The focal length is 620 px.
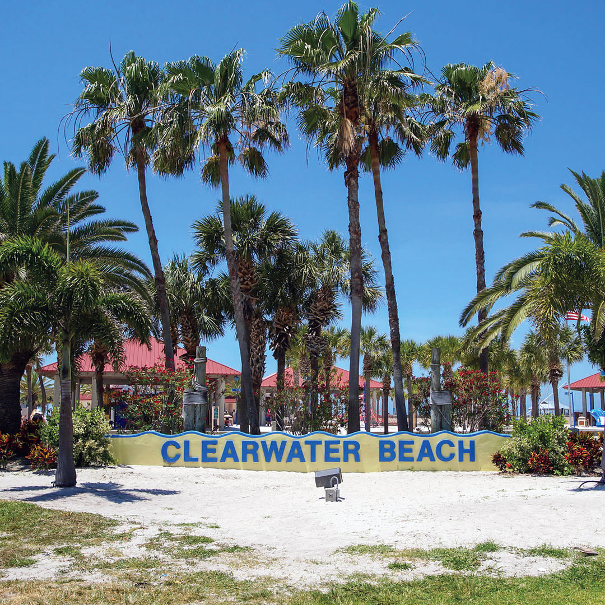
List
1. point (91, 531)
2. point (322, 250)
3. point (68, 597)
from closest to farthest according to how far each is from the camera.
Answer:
point (68, 597) < point (91, 531) < point (322, 250)

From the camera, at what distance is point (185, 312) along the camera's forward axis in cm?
2603

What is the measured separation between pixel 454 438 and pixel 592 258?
6.17 meters

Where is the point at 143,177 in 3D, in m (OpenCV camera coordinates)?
(-5.38, -4.22, 20.97)

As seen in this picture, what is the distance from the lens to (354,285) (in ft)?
61.1

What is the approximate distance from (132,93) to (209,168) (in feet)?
11.2

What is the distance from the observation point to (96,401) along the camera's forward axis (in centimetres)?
2784

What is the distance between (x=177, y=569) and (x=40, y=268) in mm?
6961

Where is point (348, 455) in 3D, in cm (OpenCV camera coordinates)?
(114, 381, 1553)

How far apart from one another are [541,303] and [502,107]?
11667 millimetres

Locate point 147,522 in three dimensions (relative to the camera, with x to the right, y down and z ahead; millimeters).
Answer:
(-2354, 3342, 9445)

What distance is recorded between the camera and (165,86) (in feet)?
62.3

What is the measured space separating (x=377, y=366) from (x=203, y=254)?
779 inches

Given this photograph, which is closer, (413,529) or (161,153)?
(413,529)

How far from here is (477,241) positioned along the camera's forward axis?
21.3 meters

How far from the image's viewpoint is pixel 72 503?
1065 centimetres

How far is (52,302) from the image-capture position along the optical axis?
38.0 ft

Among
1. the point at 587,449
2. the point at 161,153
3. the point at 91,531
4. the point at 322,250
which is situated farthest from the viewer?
the point at 322,250

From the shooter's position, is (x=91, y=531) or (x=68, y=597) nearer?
(x=68, y=597)

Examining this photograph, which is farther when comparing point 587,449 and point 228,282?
point 228,282

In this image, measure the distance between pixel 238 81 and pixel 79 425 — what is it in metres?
11.3

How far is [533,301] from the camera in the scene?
500 inches

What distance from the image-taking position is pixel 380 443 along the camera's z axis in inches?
614
